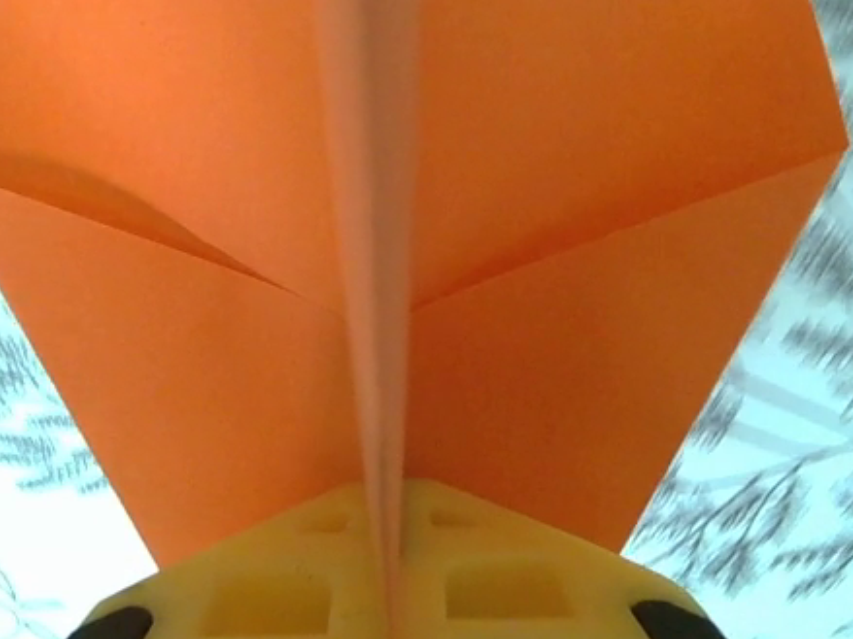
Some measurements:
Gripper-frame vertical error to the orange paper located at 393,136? Up: 47 mm
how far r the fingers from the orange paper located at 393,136 About 47 mm
